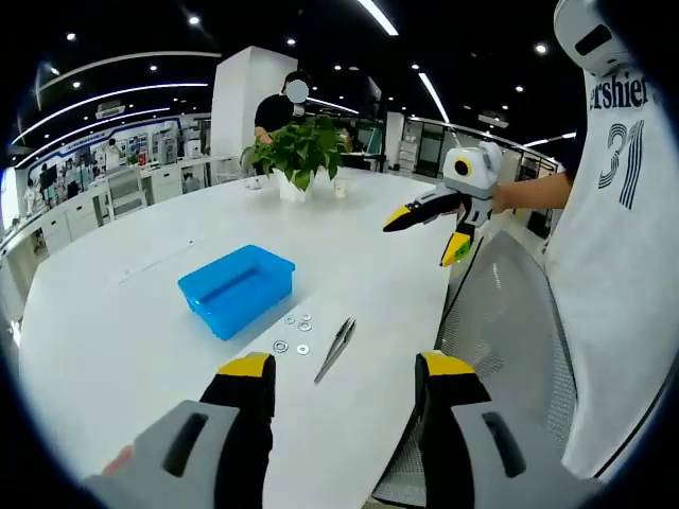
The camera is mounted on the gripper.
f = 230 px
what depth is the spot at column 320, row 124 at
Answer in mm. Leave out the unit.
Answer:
720
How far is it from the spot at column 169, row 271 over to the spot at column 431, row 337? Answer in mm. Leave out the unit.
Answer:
512
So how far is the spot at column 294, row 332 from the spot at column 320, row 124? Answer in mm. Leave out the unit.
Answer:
724
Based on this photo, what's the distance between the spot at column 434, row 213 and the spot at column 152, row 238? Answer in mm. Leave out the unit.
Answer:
714
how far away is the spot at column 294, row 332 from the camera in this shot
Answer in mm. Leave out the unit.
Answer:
297
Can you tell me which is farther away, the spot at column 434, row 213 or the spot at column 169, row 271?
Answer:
spot at column 169, row 271
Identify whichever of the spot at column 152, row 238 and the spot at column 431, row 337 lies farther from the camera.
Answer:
spot at column 152, row 238
